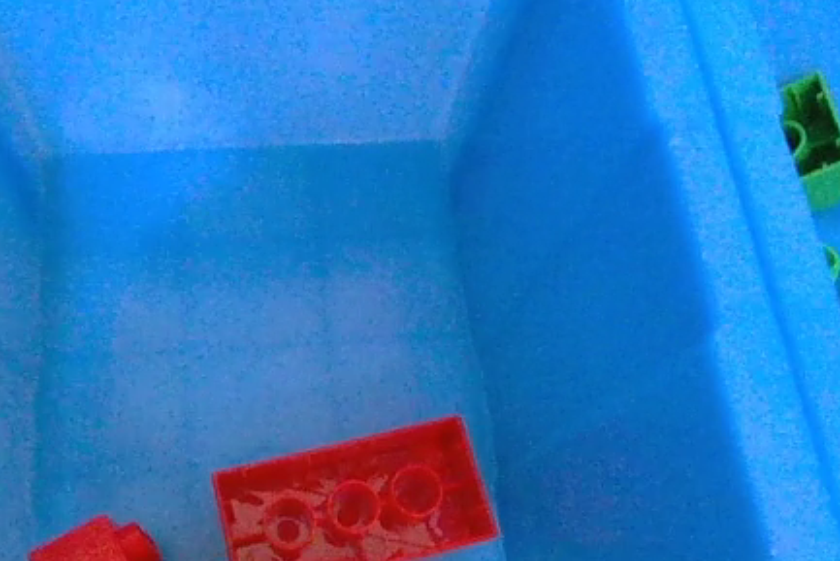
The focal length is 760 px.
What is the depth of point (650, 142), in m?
0.12
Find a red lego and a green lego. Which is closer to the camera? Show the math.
Red lego: pixel (392, 497), depth: about 18.3 cm
Green lego: pixel (823, 152), depth: about 22.5 cm
Compare the depths: 18.3 < 22.5
Answer: red lego
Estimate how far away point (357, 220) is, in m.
0.23
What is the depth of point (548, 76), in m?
0.16
